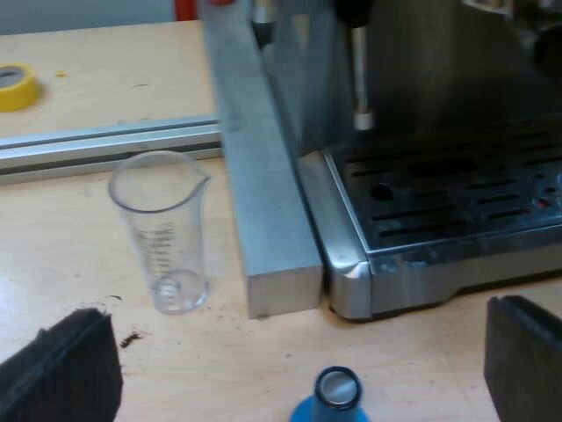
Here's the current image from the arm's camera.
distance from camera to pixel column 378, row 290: 36 cm.
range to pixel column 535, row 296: 40 cm.
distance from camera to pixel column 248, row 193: 40 cm.
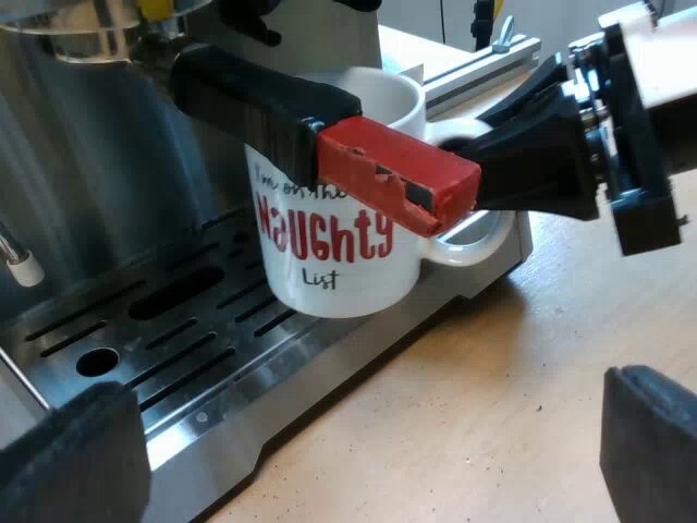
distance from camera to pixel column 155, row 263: 37 cm.
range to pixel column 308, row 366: 32 cm.
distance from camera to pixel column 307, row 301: 30 cm.
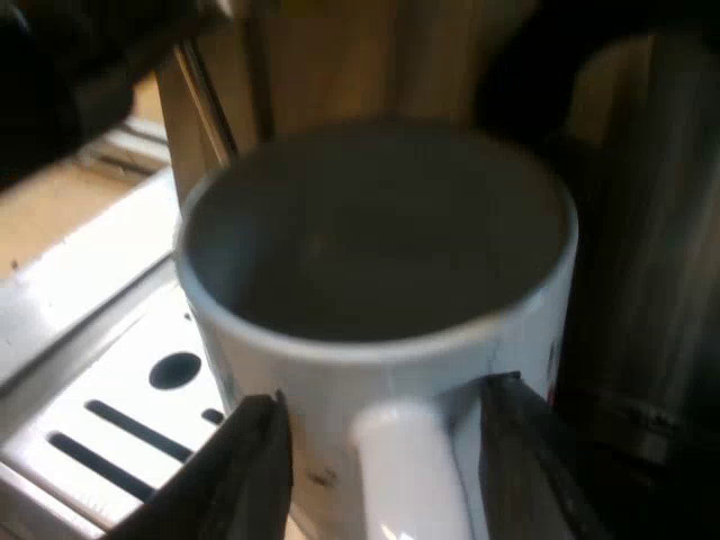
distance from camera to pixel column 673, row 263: 17 cm.
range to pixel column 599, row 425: 21 cm.
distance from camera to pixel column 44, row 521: 20 cm.
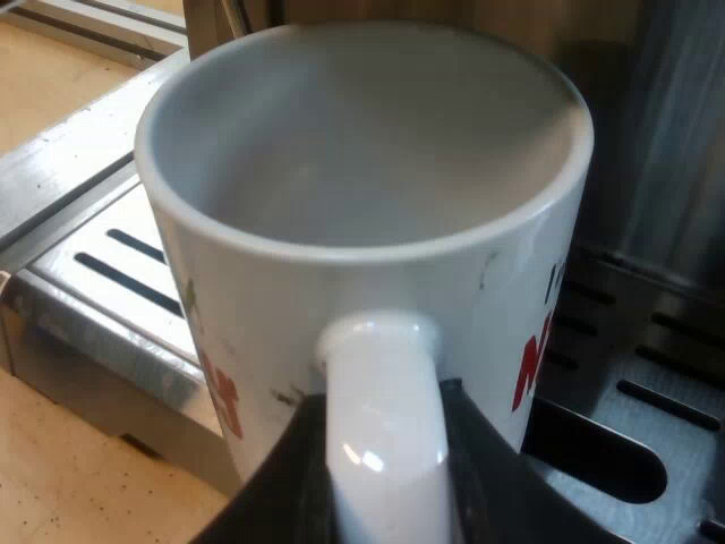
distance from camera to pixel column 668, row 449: 19 cm.
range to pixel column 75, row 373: 25 cm.
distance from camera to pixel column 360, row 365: 10 cm.
